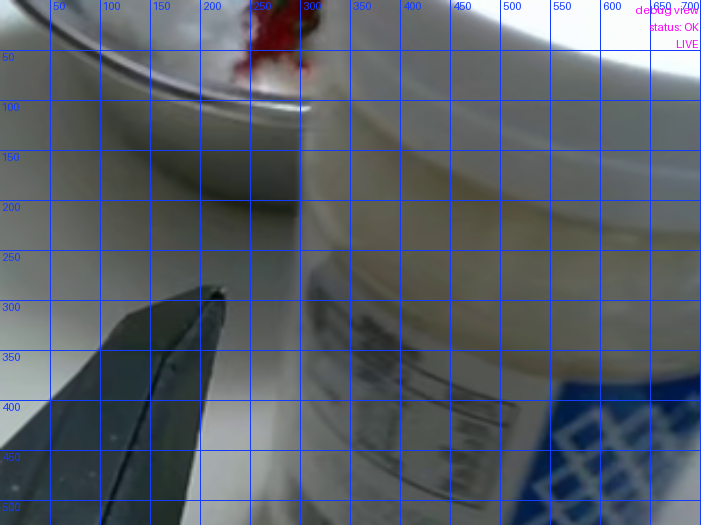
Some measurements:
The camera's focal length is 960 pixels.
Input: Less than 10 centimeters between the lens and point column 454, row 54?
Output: yes
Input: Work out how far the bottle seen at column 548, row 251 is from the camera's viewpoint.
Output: approximately 9.0 centimeters
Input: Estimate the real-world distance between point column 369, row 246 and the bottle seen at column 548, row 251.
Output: approximately 2.0 centimeters
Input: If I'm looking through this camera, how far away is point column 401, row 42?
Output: approximately 8.8 centimeters
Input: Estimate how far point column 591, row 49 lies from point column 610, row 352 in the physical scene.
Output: approximately 3.2 centimeters
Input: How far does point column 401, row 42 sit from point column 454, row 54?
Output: approximately 0.6 centimeters
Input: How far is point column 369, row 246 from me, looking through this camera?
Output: approximately 10.0 centimeters
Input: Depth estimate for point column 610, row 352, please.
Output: approximately 9.4 centimeters
